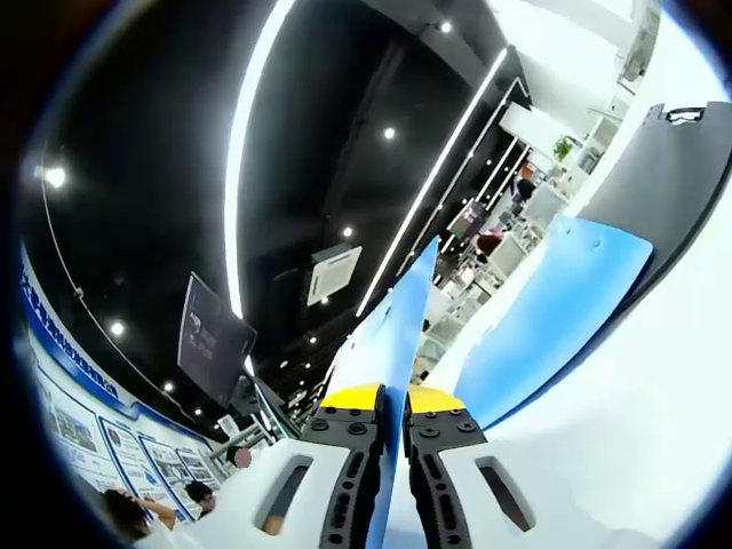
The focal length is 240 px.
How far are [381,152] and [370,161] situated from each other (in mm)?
219

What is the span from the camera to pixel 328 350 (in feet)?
17.994

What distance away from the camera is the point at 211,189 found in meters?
1.597

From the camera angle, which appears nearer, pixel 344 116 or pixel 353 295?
pixel 344 116

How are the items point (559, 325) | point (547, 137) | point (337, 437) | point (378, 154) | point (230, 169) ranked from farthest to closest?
point (547, 137) → point (378, 154) → point (230, 169) → point (559, 325) → point (337, 437)

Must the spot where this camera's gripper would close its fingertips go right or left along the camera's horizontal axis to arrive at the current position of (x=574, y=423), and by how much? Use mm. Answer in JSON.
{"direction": "right", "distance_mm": 112}

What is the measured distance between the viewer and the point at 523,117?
3967 mm

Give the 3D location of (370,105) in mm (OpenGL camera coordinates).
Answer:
(-254, 1999, -2283)

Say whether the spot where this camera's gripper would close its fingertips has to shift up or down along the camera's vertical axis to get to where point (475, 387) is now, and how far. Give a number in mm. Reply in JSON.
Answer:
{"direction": "down", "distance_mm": 102}

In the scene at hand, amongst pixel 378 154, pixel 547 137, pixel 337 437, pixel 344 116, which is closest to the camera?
pixel 337 437

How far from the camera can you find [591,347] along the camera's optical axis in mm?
149

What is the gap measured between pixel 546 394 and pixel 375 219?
13.054ft

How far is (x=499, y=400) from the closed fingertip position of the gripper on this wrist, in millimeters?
165

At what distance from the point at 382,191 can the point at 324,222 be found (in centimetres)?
107.8

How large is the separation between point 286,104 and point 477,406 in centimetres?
246.3

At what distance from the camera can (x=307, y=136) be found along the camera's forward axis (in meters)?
2.067

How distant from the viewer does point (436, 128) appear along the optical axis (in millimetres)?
3385

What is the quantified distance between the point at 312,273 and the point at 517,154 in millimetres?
5312

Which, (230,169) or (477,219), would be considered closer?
(230,169)

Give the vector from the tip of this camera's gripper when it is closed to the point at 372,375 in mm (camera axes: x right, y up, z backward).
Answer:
(-24, -6, -17)

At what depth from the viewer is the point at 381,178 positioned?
3.379 metres

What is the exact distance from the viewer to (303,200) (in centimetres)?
262.5

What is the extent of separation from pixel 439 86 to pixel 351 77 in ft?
5.295

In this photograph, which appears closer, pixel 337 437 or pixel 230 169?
pixel 337 437

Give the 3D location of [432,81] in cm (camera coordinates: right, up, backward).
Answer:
(58.1, 279.1, -257.0)

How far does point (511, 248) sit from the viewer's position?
86.55 inches

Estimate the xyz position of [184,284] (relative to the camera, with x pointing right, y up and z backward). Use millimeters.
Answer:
(-2196, -62, -1870)
